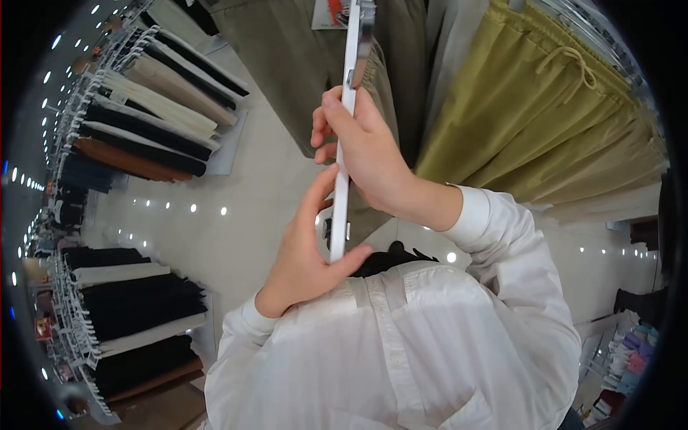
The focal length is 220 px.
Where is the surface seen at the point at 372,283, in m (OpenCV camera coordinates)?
(0.040, 0.076, 0.270)

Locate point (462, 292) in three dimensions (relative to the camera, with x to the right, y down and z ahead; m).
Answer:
(0.128, 0.072, 0.198)

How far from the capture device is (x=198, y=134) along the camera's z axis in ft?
3.703

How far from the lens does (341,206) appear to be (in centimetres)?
19.1

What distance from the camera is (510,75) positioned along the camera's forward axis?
19.8cm

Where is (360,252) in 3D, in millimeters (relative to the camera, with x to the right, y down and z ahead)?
(18, 26, 198)

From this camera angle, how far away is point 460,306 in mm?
186

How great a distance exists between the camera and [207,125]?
1223mm

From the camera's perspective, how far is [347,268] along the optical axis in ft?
0.662

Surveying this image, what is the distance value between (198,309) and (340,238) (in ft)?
6.258

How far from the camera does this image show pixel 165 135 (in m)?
0.941

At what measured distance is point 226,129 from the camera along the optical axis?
1.493 metres

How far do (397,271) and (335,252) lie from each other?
10.3 centimetres

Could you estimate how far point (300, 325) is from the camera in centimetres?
21.7
